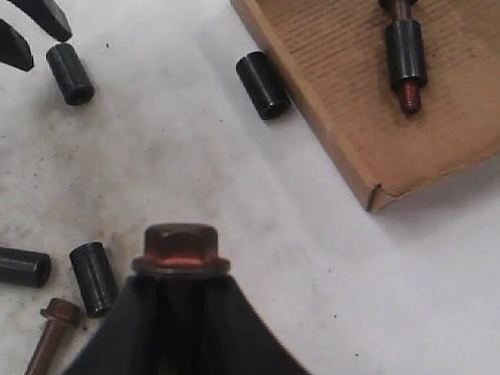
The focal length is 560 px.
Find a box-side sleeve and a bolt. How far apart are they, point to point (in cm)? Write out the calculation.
Box-side sleeve: pixel (262, 85), depth ≈ 29.9 cm
Bolt: pixel (181, 250), depth ≈ 11.1 cm
Gap across the image ≈ 7.1 cm
Depth gap = 29.9 − 11.1 = 18.8 cm
Straight-line distance = √(gap across the image² + depth gap²) = √(7.1² + 18.8²) = 20.1 cm
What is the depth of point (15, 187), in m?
0.32
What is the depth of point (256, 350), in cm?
8.5
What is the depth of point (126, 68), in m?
0.34
